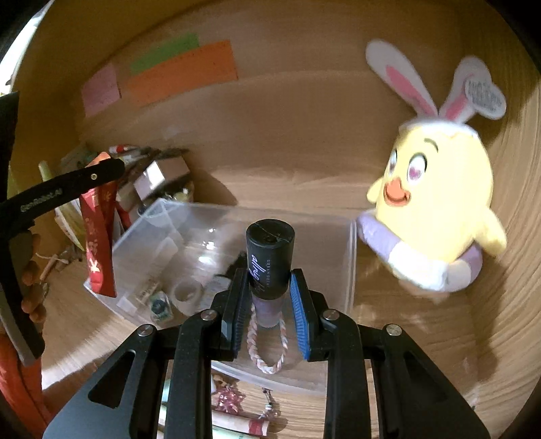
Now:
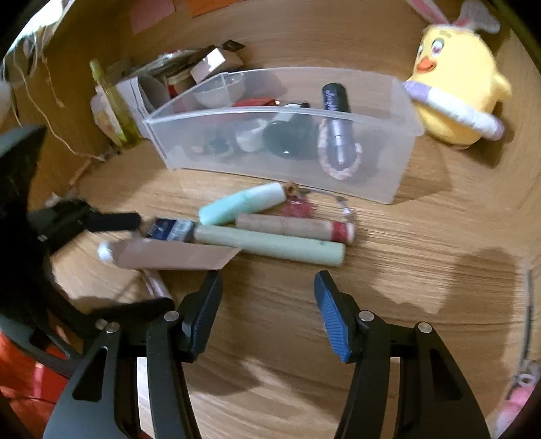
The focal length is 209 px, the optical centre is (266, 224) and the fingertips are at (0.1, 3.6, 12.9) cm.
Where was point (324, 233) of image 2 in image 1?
[243, 430]
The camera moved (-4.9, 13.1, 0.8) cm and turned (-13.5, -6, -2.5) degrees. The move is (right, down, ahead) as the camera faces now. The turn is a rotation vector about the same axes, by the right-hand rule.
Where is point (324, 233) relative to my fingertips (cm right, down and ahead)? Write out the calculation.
Match in image 1: (243, 430)
Lens distortion: too large to triangulate
Estimated depth ≈ 13.2 cm
Right of the camera = (x − centre x) × depth ÷ focal length = (324 − 266) × 13.2 ÷ 209 = 3.7 cm
Down from the camera = (y − centre y) × depth ÷ focal length = (233 − 224) × 13.2 ÷ 209 = 0.6 cm
Offset = (right, down, depth) − fingertips = (3.7, 0.6, 13.2) − (0.1, 3.6, 12.9) = (3.6, -3.0, 0.3) cm
Between the fingers? no
